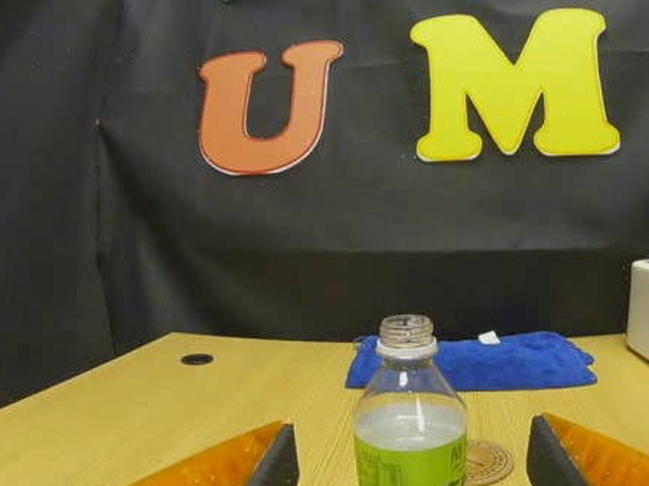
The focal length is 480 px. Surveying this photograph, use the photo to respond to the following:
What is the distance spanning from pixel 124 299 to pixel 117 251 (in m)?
0.107

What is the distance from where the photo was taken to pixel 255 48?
81.8 cm

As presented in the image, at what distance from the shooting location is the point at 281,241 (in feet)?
2.584

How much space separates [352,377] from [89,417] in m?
0.344

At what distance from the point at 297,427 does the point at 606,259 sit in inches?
20.54

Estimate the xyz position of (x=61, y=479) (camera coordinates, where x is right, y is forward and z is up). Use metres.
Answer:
(-0.251, 0.329, -0.238)

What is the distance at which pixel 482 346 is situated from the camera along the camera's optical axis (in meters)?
0.626

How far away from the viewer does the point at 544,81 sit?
628 mm

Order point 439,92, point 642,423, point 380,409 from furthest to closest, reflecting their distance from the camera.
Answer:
point 439,92, point 642,423, point 380,409

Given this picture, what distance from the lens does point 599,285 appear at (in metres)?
0.641

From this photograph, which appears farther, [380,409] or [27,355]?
[27,355]

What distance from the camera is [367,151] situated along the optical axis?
2.422 ft

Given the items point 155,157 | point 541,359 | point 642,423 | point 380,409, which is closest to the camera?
point 380,409

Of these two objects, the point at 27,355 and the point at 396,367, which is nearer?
the point at 396,367

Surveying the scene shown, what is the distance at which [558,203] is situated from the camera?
63.8 cm

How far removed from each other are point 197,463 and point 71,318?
0.855 meters

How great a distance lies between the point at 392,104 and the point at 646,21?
470mm

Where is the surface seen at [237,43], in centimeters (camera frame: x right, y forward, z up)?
(-18.3, 83.1, 43.2)

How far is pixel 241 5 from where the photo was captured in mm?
835

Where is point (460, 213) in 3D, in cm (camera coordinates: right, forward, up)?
(20.4, 68.8, 5.1)

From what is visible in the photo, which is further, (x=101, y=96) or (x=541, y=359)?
(x=101, y=96)

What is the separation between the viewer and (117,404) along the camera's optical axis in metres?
0.515

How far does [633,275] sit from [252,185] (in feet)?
2.095
